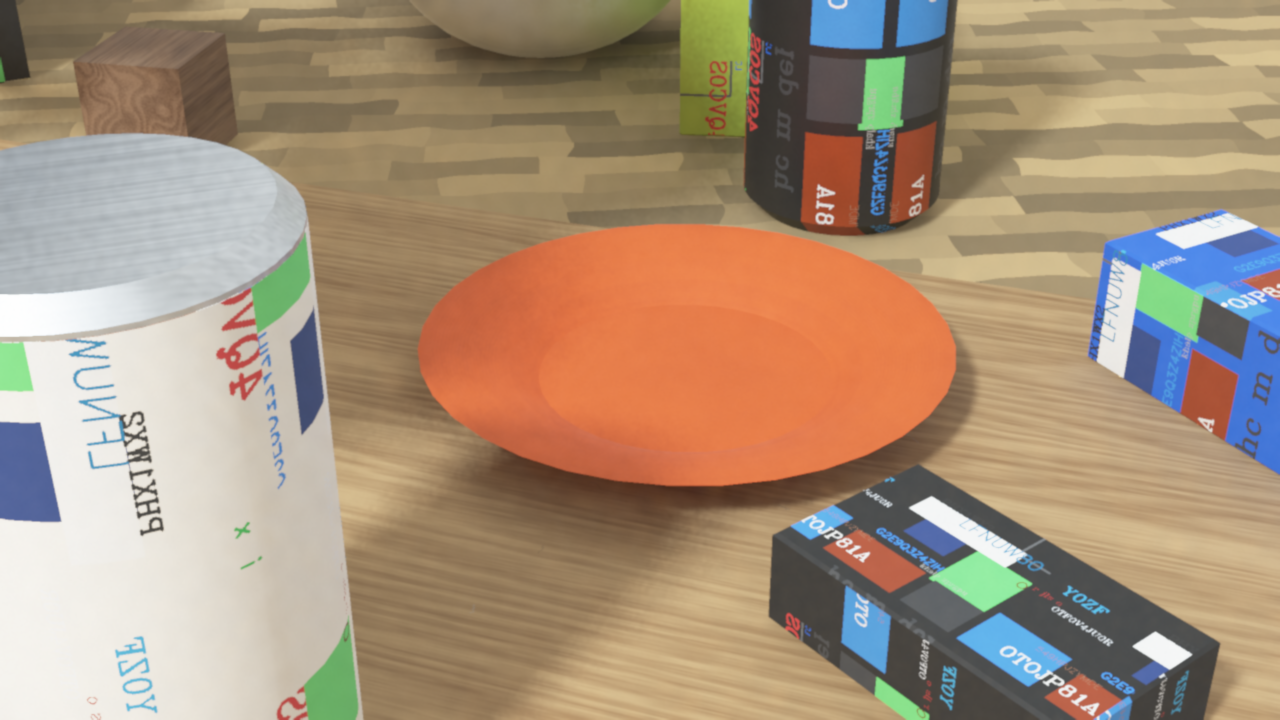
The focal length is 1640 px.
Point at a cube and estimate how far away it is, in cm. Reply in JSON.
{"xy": [158, 85], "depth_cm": 54.9}
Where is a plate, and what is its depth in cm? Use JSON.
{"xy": [687, 354], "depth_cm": 44.5}
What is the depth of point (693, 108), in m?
0.59
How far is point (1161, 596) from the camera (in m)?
0.36
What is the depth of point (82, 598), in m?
0.24
